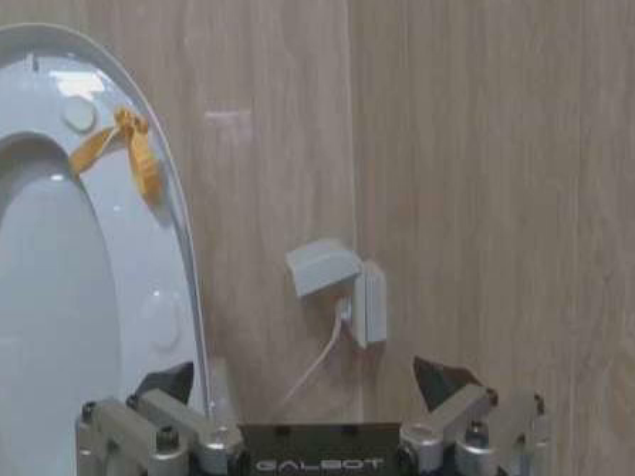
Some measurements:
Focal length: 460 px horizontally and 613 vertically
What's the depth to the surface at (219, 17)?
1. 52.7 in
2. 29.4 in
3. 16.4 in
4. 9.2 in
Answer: 2. 29.4 in
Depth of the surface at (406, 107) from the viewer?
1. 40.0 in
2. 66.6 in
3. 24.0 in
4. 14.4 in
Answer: 3. 24.0 in
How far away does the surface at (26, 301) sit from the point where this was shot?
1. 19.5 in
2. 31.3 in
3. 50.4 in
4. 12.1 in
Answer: 1. 19.5 in
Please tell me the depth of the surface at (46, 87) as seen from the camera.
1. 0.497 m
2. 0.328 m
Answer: 1. 0.497 m
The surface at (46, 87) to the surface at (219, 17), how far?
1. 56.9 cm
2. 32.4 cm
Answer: 2. 32.4 cm
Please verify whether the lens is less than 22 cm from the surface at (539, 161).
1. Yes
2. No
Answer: 2. No
